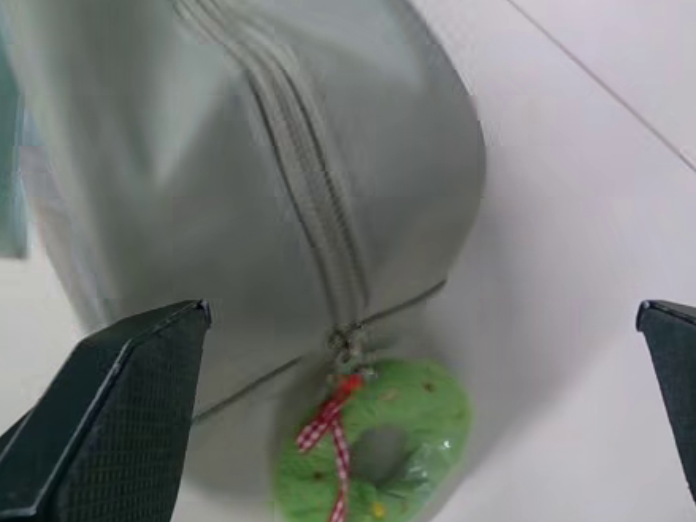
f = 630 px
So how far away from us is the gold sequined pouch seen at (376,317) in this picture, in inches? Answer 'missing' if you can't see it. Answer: missing
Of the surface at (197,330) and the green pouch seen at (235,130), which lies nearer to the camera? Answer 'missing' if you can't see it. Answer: The surface at (197,330) is nearer.
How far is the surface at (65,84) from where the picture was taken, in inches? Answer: 4.4 inches from the camera.
